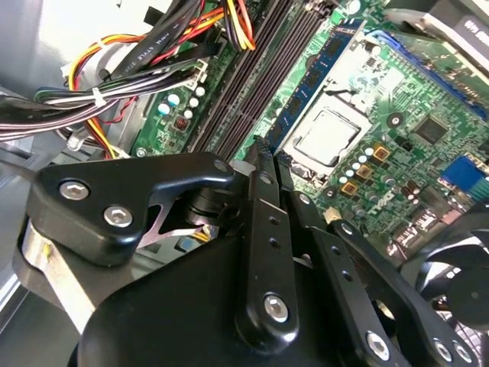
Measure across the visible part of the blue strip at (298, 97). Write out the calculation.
True span: about 7.4 cm
Opposite edges: (268, 141), (353, 20)
Span in pixels = sqrt((353 - 268)^2 + (141 - 20)^2) = 148 px
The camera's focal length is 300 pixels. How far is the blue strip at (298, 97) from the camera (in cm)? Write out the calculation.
Distance from the camera = focal length * true span / span in pixels = 300 * 7.4 / 148 = 15.0 cm
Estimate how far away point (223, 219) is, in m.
0.110
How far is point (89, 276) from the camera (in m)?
0.066
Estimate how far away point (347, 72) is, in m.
0.200
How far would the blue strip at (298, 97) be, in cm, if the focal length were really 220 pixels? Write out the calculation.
Distance from the camera = focal length * true span / span in pixels = 220 * 7.4 / 148 = 11.0 cm
